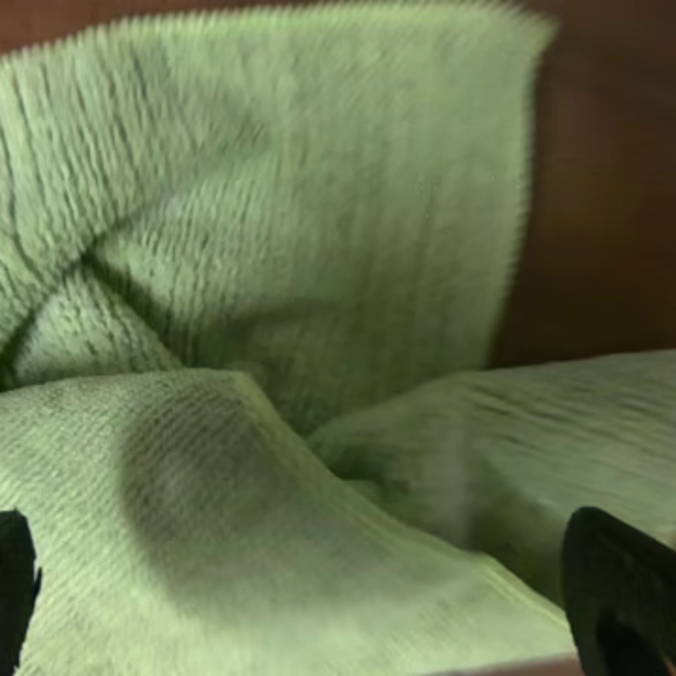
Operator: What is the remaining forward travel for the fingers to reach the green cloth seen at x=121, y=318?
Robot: Approx. 7cm
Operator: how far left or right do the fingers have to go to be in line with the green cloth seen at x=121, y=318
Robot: Left by 4cm
